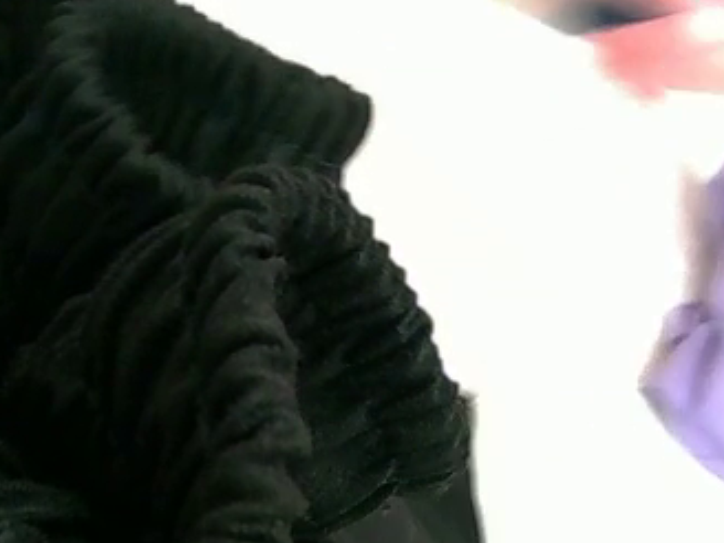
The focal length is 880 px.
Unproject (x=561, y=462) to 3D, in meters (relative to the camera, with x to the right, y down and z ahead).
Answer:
(0.116, 0.111, 0.518)

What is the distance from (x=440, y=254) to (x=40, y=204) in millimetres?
456

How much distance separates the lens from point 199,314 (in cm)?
9.8

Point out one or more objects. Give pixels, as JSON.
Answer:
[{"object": "elastic waistband", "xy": [87, 329]}]

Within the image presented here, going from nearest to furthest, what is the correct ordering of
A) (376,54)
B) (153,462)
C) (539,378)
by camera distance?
(153,462) → (539,378) → (376,54)

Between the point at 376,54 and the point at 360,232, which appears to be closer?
the point at 360,232

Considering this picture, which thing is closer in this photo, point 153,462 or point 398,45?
point 153,462

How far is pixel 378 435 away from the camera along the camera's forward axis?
0.13m

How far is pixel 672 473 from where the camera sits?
550 millimetres

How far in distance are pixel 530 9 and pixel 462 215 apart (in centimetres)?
27.1

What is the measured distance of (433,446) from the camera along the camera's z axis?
0.428ft

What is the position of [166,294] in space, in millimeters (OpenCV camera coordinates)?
(-24, 3, 104)

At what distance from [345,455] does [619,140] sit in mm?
635

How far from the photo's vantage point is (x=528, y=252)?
60.3 cm

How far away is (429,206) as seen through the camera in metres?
0.59

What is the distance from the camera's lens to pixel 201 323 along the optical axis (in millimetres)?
97

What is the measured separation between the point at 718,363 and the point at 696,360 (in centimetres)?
1.5

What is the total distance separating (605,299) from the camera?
0.61m
